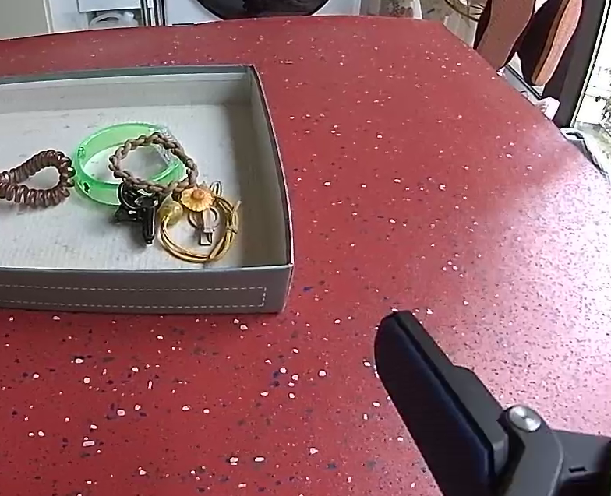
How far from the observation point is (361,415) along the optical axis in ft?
0.691

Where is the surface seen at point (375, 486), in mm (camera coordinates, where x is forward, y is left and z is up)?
(187, -36, -101)

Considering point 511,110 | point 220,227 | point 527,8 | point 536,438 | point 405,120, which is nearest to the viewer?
point 536,438

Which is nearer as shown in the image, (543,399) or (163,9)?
(543,399)

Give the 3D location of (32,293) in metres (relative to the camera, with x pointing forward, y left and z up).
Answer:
(0.206, 0.131, -0.026)

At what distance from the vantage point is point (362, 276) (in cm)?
26.8

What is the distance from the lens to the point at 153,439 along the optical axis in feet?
0.614

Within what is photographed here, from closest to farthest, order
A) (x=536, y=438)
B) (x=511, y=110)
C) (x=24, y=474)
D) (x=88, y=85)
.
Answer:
(x=536, y=438), (x=24, y=474), (x=88, y=85), (x=511, y=110)

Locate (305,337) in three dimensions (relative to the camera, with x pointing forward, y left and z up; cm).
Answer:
(23.5, -0.1, -4.4)

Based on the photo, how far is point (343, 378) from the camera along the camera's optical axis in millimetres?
222

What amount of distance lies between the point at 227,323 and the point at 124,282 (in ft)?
0.184

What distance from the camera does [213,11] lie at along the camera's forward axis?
1252 mm

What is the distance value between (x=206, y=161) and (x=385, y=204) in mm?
125

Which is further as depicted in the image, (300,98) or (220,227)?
(300,98)

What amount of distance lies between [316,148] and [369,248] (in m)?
0.102

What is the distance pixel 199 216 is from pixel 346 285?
3.74 inches

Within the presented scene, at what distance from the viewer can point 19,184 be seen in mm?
253

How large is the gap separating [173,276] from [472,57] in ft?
1.509

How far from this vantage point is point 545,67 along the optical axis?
3.028ft

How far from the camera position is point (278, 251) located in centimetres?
24.8

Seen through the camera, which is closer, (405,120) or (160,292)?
(160,292)

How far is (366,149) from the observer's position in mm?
355
